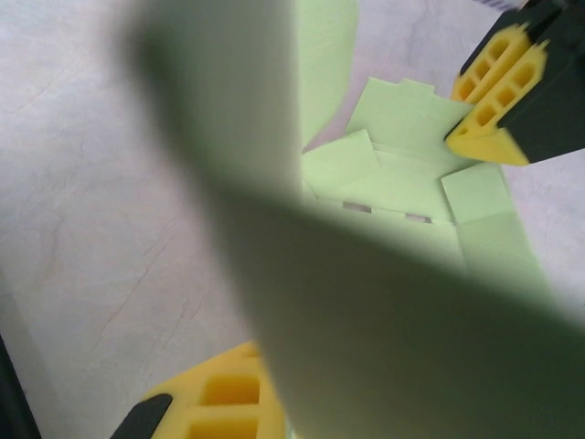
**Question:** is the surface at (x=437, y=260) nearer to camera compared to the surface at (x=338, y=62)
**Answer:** no

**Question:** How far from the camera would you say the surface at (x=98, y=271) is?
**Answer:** 19.8 centimeters

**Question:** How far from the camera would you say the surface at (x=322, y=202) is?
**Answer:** 23.9 centimeters

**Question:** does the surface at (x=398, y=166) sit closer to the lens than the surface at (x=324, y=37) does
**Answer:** no

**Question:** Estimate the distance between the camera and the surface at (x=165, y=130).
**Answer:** 26.2 centimeters

